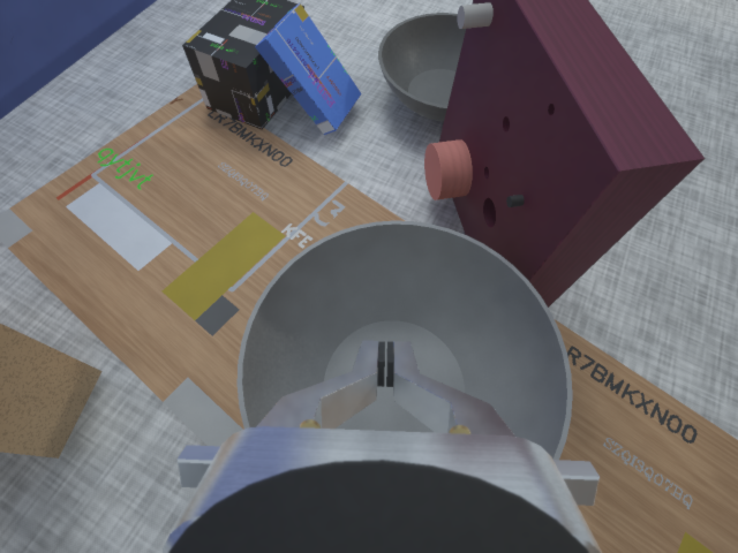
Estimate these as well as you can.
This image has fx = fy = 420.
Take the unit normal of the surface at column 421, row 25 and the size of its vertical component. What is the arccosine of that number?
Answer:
68°
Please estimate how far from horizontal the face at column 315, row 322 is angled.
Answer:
51°
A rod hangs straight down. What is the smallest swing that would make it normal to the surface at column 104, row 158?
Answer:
0°
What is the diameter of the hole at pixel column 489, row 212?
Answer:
1.9 centimeters
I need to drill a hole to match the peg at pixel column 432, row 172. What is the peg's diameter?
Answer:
4.0 centimeters
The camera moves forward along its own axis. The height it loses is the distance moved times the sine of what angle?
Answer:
63°
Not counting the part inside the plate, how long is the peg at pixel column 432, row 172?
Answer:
2.2 centimeters
